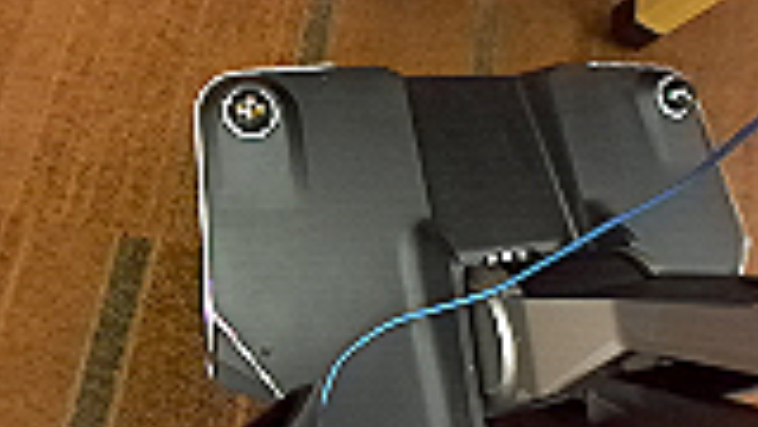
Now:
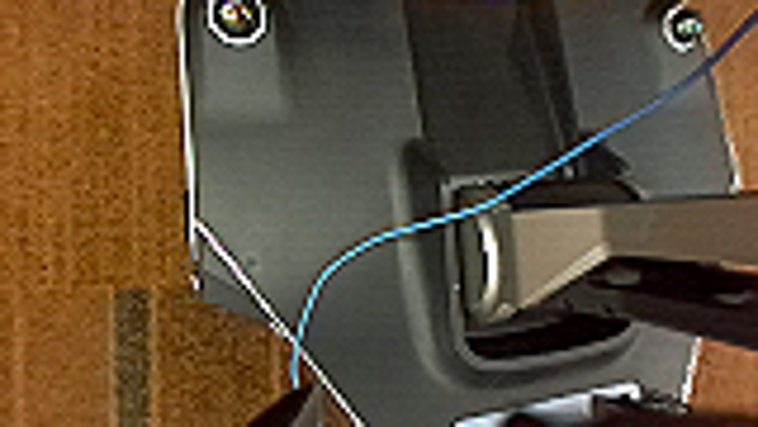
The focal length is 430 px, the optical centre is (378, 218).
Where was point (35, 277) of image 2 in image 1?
[52, 206]
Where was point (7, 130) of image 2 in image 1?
[69, 71]
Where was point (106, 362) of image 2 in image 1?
[92, 303]
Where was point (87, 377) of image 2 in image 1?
[70, 313]
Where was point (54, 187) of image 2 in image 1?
[95, 129]
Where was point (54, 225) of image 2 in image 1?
[84, 162]
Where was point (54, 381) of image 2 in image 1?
[37, 310]
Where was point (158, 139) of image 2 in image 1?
hidden
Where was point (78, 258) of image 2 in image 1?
[96, 197]
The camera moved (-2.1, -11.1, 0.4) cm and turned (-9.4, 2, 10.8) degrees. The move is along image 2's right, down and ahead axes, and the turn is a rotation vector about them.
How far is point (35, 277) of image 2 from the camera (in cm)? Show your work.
Match in image 1: (52, 206)
Lens distortion: small
With the camera's turn undone = (52, 206) rotated by (9.4, -2, -10.8) degrees = (23, 199)
Parallax in y = 199 − 277 = -78 px
Pixels from centre = 199 − 218 = -19 px
Depth = (focal length × move down − pixels from centre × move ahead) ÷ parallax = (430 × (-11.1) − (-19) × 0.4) ÷ (-78) = (-4773 − (-7.6)) ÷ (-78) = -4765.4 ÷ (-78) = 61.1 cm
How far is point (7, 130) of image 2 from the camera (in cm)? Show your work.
Match in image 1: (69, 71)
Lens distortion: small
With the camera's turn undone = (69, 71) rotated by (9.4, -2, -10.8) degrees = (-6, 52)
Parallax in y = 52 − 130 = -78 px
Pixels from centre = 52 − 218 = -166 px
Depth = (focal length × move down − pixels from centre × move ahead) ÷ parallax = (430 × (-11.1) − (-166) × 0.4) ÷ (-78) = (-4773 − (-66.4)) ÷ (-78) = -4706.6 ÷ (-78) = 60.3 cm
